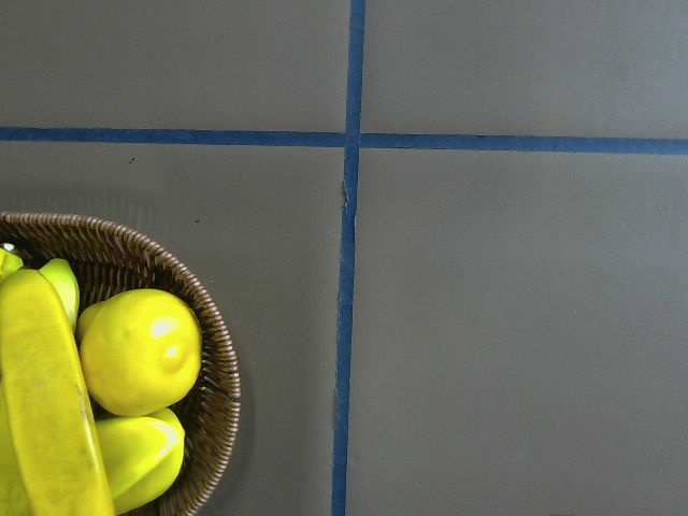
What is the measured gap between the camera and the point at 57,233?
328mm

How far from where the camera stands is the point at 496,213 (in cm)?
34.4

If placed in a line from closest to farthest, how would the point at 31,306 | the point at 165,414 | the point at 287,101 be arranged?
the point at 31,306, the point at 165,414, the point at 287,101

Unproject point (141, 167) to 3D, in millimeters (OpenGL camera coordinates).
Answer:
(-148, 65, -360)

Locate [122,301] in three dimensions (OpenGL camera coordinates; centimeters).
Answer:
(-13.5, -2.7, -30.0)

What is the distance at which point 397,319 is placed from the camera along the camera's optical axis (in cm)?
35.3

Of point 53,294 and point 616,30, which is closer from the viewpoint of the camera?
point 53,294

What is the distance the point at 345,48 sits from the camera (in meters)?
0.345

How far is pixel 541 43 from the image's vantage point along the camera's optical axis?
0.336 metres

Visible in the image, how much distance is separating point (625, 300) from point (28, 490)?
0.375m

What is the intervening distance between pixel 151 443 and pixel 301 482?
0.115 meters

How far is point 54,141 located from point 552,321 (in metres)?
0.380

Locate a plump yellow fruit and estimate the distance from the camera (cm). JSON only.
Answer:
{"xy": [141, 348], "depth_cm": 28.9}

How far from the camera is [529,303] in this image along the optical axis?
34.6 centimetres

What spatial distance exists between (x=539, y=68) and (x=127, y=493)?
15.04 inches

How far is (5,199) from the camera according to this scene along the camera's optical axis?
0.368 meters

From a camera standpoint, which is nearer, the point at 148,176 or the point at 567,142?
the point at 567,142

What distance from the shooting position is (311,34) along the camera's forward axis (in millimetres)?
346
